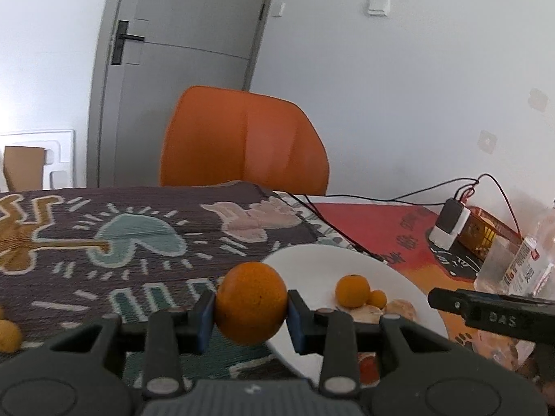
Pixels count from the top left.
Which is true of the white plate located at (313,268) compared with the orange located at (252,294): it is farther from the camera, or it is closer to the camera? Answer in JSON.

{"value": "farther"}

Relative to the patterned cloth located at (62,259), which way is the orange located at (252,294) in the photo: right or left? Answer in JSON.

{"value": "right"}

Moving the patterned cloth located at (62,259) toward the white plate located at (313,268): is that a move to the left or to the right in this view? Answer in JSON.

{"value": "right"}

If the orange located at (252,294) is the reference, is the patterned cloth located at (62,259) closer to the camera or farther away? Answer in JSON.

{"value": "farther"}

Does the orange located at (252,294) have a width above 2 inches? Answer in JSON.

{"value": false}

